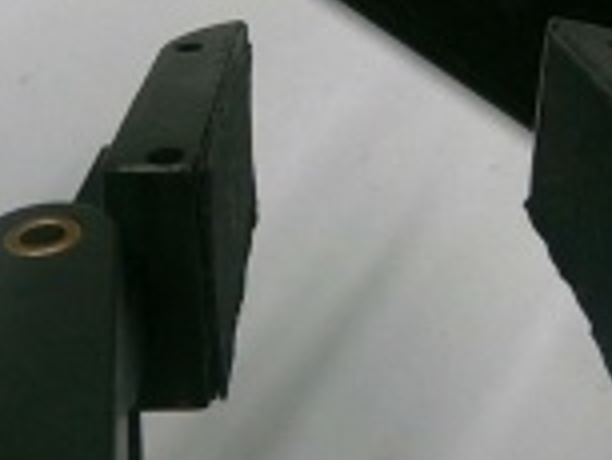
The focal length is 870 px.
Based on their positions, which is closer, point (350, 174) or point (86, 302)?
point (86, 302)

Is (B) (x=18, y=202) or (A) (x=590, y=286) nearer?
(A) (x=590, y=286)

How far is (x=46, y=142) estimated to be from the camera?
154mm

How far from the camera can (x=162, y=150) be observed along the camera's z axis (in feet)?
0.271

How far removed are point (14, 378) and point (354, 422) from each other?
0.284ft

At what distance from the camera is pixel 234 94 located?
0.102 metres

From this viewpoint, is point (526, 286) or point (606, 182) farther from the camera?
point (526, 286)

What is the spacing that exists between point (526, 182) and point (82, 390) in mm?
119

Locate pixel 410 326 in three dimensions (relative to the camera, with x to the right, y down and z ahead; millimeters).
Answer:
(18, 16, 149)

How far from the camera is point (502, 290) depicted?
154mm

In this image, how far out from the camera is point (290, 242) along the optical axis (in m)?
0.153

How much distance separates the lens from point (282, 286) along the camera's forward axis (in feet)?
0.489

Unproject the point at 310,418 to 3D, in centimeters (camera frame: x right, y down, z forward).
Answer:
(0.1, 2.9, 14.1)

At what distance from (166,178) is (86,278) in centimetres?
1.2

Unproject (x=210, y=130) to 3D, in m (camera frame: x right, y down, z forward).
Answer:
(-0.010, -0.010, 0.087)

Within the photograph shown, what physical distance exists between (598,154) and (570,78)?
12 millimetres

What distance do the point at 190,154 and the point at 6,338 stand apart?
0.024 meters

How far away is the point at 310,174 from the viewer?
6.22 inches

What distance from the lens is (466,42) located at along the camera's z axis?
172 mm

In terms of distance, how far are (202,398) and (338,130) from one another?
0.084 m

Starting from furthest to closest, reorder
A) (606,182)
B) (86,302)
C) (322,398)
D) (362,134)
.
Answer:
(362,134)
(322,398)
(606,182)
(86,302)

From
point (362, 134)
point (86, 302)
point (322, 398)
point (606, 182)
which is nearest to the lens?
point (86, 302)

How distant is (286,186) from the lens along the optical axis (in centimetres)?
15.7
